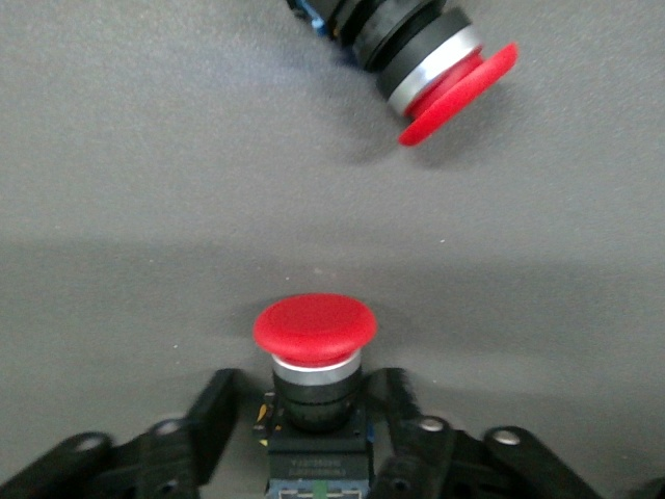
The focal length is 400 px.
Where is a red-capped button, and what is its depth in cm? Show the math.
Position in the image: (313, 330)
Endpoints: (254, 330), (375, 330)
Size in the image = 375 - 254 = 121 px
Physical size ≈ 3.8 cm
Distance = focal length * physical size / size in the image = 400 * 3.8 / 121 = 12.6 cm
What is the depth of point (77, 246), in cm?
14.5
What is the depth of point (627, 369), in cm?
14.9
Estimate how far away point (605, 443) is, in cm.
15.6
